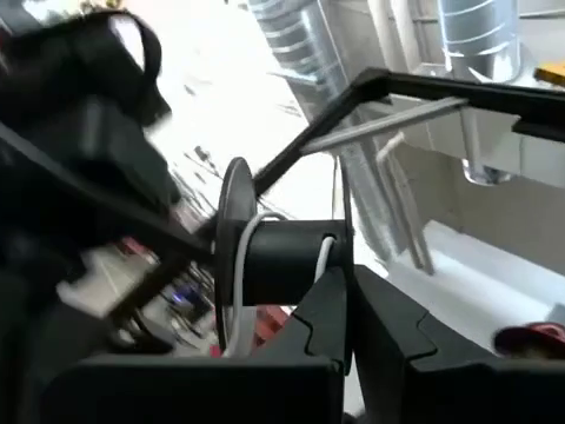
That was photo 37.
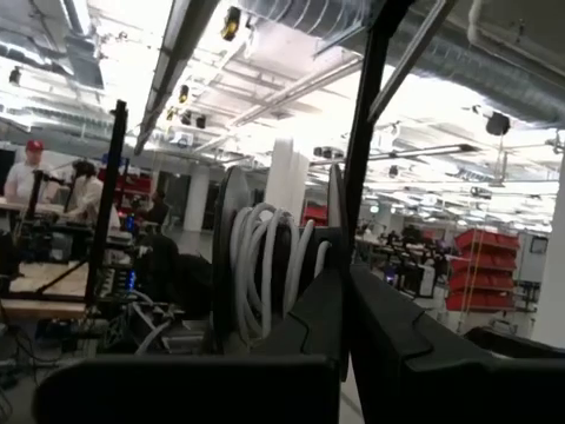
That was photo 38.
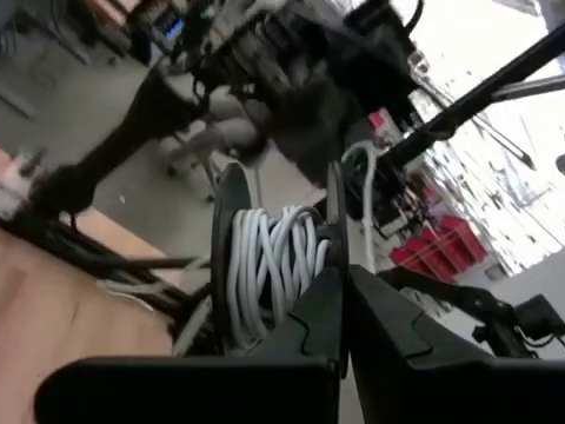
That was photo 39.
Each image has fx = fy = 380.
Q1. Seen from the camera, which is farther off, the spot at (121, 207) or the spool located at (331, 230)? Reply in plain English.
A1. It would be the spot at (121, 207).

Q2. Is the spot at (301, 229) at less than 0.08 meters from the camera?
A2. No.

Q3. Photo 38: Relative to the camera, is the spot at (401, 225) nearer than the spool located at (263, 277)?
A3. No.

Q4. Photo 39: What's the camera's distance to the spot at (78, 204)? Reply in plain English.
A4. Maybe 0.72 meters.

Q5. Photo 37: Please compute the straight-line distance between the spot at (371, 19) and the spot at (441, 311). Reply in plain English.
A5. The distance is about 2.56 meters.

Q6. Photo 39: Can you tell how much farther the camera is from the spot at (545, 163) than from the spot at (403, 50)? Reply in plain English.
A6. 3.35 meters.

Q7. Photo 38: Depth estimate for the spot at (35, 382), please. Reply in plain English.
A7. About 2.50 meters from the camera.

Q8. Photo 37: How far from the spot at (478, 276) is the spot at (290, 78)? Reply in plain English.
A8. I'd say 2.47 meters.

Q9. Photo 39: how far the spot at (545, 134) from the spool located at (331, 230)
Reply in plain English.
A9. Around 4.47 meters.

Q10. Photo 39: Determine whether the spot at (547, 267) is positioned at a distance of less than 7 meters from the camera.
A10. Yes.

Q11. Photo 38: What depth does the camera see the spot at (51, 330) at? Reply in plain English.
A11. The spot at (51, 330) sits about 2.97 meters away.

